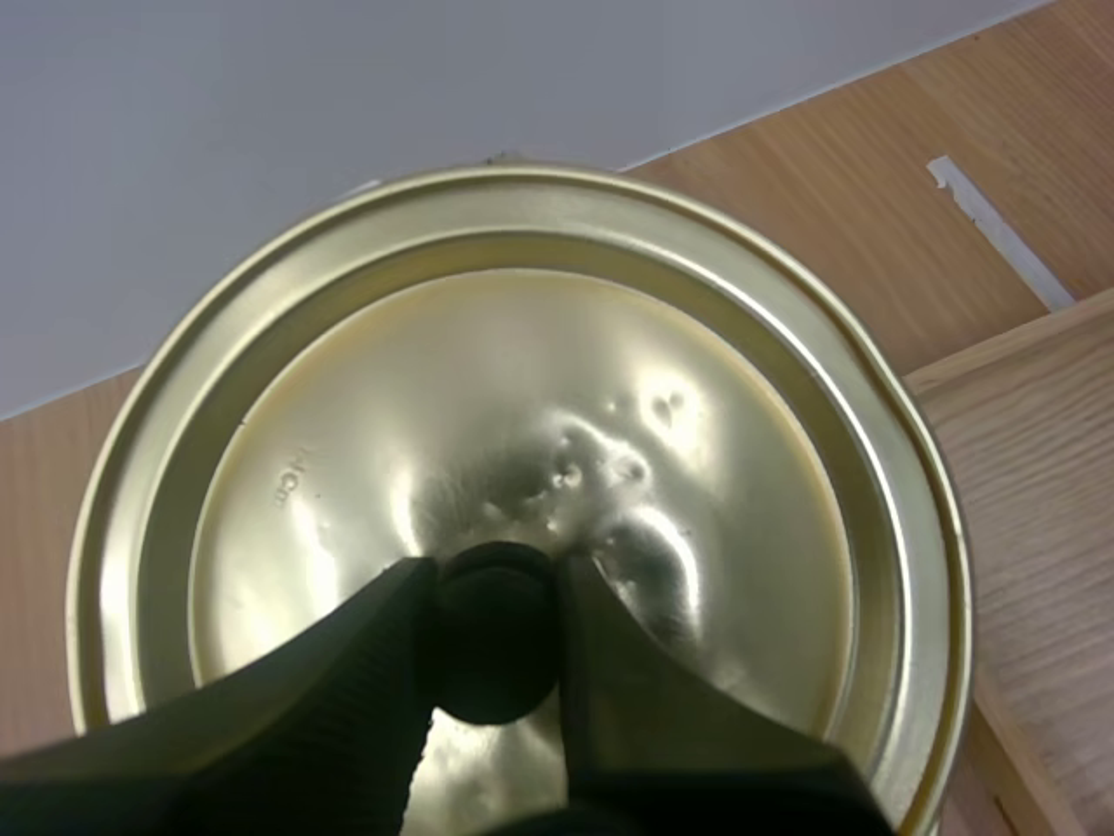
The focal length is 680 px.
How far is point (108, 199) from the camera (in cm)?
22.1
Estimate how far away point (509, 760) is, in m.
0.129
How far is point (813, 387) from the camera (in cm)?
13.1
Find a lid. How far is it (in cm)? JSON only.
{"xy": [559, 361], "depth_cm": 14.0}
